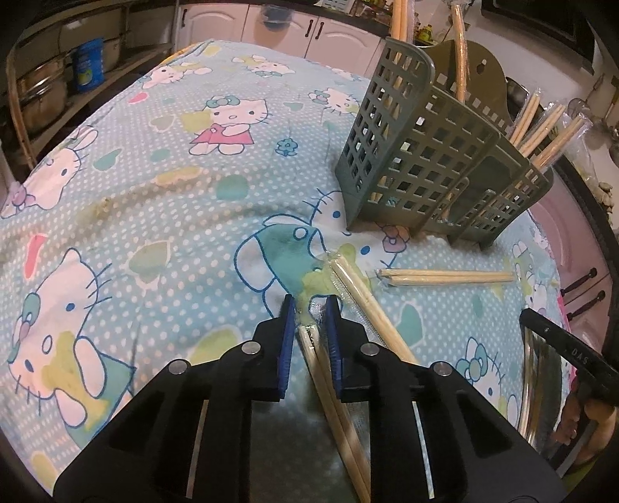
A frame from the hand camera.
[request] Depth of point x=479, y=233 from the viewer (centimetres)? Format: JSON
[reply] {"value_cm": 19.3}
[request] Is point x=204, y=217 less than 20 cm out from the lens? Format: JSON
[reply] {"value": true}
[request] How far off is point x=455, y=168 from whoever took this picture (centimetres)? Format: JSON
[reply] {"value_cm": 12.7}
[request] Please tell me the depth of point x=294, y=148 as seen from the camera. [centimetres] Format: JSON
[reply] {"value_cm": 19.3}
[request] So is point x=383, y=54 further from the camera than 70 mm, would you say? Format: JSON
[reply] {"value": true}
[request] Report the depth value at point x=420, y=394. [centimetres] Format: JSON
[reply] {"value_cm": 6.3}
